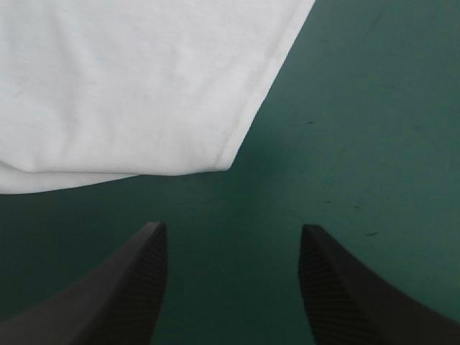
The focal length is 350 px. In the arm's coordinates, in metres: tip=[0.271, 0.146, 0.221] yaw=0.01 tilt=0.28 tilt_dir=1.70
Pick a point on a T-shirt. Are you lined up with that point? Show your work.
T-shirt: at (129, 79)
Where the gripper would land: (236, 186)
Error right in the image ≈ -0.074 m
Error up in the image ≈ 0.073 m
Image right, in the arm's axes = (cos(yaw), sin(yaw)) = (cos(0.01), sin(0.01)) = (1.000, 0.010)
Image up, in the arm's axes = (-sin(yaw), cos(yaw)) = (-0.010, 1.000)
Move = error right · image right + error up · image up = -0.074 · (1.000, 0.010) + 0.073 · (-0.010, 1.000) = (-0.075, 0.072) m
Goal = tip + move = (0.271, 0.146) + (-0.075, 0.072) = (0.196, 0.218) m
Distance to move = √((-0.075)² + 0.072²) = 0.104 m
Lined up (within 0.02 m)? 0.104 ≥ 0.02, so no
